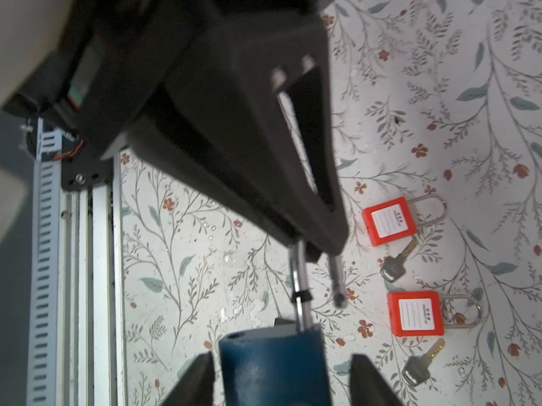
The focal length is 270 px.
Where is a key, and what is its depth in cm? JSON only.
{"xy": [417, 374], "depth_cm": 27.5}
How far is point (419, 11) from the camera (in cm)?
35.4
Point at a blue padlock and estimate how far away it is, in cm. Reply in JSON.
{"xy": [273, 361], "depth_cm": 8.9}
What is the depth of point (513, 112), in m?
0.312
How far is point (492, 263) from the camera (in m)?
0.285
